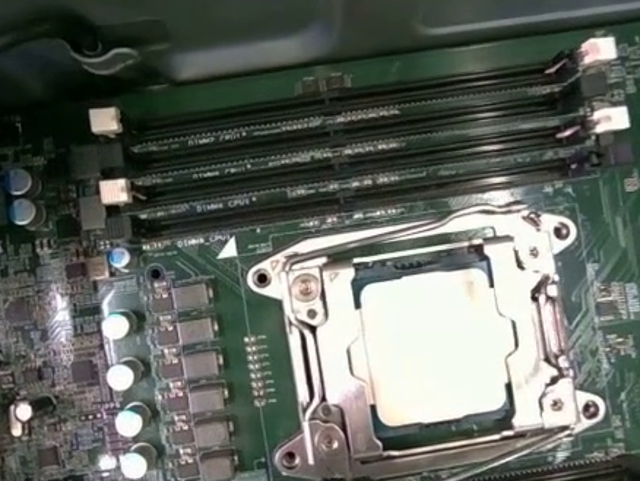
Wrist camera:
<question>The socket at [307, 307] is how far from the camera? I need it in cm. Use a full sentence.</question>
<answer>The distance between the lens and the socket at [307, 307] is 17.3 cm.</answer>
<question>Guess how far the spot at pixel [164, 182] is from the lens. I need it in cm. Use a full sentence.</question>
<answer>The depth of the spot at pixel [164, 182] is 17.6 cm.</answer>
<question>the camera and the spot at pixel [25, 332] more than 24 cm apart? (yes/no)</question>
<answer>No.</answer>
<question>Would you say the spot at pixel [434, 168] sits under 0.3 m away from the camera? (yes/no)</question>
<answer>Yes.</answer>
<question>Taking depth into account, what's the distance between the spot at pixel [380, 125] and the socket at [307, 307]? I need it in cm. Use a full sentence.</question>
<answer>The actual distance between the spot at pixel [380, 125] and the socket at [307, 307] is close to 6.1 cm.</answer>
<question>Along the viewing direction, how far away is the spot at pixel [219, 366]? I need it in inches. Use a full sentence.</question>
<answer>The camera sees the spot at pixel [219, 366] at a depth of 6.8 in.</answer>
